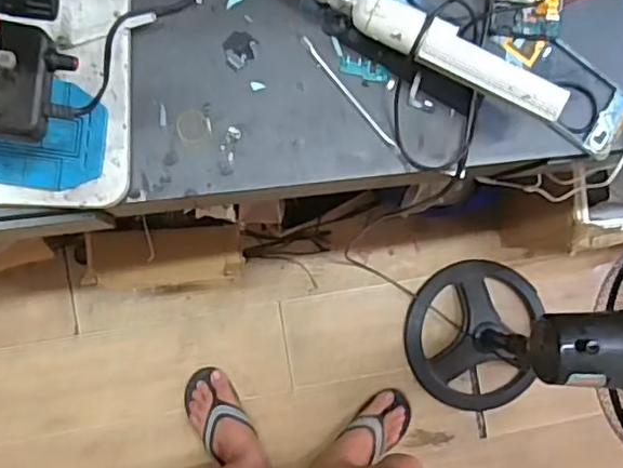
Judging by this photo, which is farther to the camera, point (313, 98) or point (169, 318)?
point (169, 318)

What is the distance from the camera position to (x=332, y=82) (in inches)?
23.68

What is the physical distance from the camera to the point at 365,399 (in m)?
1.360

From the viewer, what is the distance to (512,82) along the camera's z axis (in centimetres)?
55.2

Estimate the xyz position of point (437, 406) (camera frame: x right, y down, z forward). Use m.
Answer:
(0.276, 0.379, 1.382)

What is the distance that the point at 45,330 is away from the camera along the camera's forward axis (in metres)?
1.281

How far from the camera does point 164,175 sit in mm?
576

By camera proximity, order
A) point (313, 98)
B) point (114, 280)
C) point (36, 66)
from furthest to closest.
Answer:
point (114, 280)
point (313, 98)
point (36, 66)

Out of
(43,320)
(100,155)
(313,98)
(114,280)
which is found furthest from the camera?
(43,320)

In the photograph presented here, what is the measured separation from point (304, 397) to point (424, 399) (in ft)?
0.856

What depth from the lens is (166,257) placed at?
107.0 centimetres

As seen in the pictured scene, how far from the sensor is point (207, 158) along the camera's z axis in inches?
22.86

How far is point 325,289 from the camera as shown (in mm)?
1366

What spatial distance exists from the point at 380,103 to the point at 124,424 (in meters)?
0.965

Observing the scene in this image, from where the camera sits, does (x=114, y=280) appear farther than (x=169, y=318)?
No

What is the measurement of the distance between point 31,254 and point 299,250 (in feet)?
1.681

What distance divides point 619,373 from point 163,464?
885 mm

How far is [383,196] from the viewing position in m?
1.380

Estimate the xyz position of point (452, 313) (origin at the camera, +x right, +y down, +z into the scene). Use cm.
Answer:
(30.4, 17.3, 137.0)

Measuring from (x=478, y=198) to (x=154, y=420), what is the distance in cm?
77.9

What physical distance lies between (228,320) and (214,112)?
81.1 centimetres

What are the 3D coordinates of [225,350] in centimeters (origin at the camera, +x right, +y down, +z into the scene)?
(-17.8, 24.4, 133.5)

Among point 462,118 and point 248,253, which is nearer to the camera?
point 462,118
